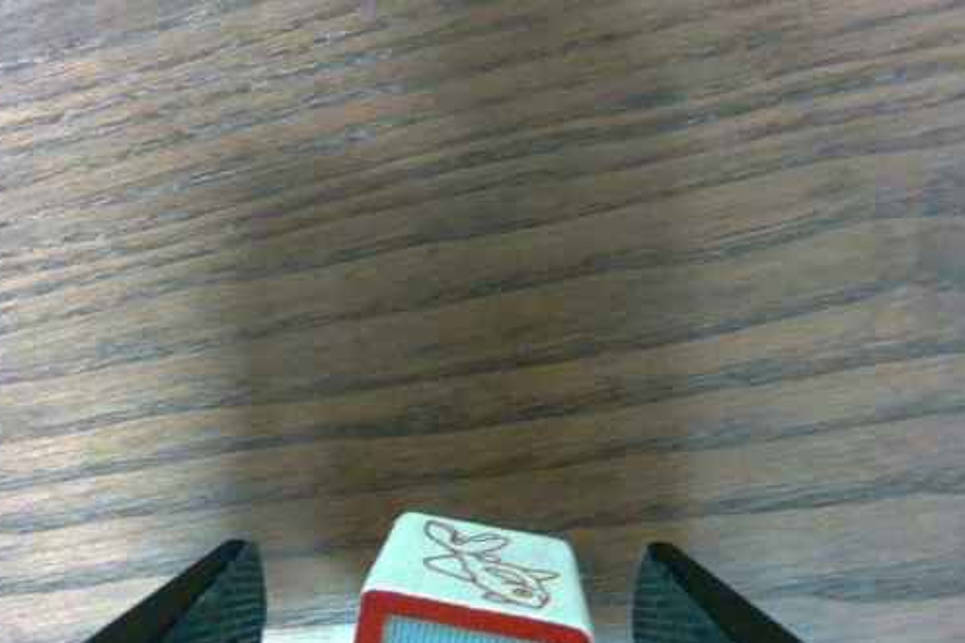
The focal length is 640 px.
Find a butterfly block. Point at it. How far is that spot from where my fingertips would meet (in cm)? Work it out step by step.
Where the fingertips would meet: pixel (437, 575), depth ≈ 9.5 cm
Butterfly block: pixel (474, 620), depth ≈ 7.6 cm
Ahead = object depth - fingertip depth = 7.6 - 9.5 = -1.9 cm
Right of the fingertips ≈ 0.5 cm
Down from the fingertips ≈ -0.1 cm
Distance = sqrt(ahead^2 + right^2 + down^2) = sqrt((-1.9)^2 + 0.5^2 + (-0.1)^2) = 2.0 cm
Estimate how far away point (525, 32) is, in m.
0.10
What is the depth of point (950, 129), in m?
0.10
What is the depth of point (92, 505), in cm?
11.4
